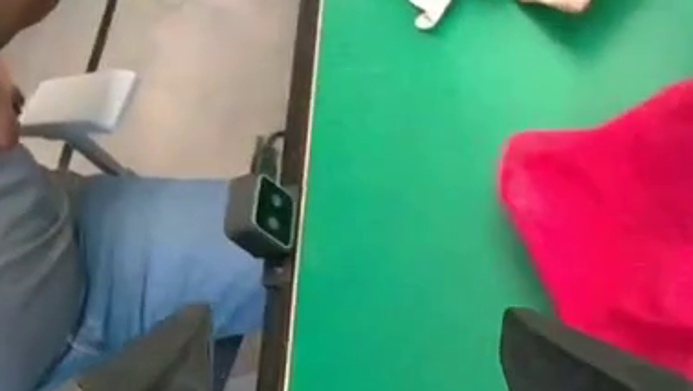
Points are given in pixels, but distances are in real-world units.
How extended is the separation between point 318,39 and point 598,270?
1.093 ft

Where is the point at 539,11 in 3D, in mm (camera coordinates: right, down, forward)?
(130, -124, 421)

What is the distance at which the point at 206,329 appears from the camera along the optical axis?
9.6cm

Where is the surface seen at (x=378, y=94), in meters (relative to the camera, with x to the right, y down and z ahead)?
(0.023, -0.075, 0.456)

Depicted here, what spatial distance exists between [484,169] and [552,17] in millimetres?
118

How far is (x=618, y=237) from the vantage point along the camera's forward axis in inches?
10.59

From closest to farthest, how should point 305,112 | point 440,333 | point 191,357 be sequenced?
point 191,357 < point 440,333 < point 305,112

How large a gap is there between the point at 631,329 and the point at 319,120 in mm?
286

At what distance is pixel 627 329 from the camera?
0.836 ft

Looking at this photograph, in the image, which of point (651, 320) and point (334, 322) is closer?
point (651, 320)

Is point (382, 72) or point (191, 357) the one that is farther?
point (382, 72)

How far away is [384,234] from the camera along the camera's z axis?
0.395m

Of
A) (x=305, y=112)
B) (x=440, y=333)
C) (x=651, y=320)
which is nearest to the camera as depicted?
(x=651, y=320)

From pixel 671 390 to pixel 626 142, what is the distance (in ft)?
0.727

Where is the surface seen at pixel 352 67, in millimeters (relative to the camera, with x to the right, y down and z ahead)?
(4, -102, 484)

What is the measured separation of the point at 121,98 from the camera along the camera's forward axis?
775mm

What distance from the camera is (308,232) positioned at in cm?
42.5

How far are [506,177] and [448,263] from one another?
0.275 feet

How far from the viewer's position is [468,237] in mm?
364

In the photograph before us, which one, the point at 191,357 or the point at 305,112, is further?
the point at 305,112

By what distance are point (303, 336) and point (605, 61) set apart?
255 mm

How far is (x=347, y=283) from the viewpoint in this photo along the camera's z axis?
1.281ft

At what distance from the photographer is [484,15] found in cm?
44.4
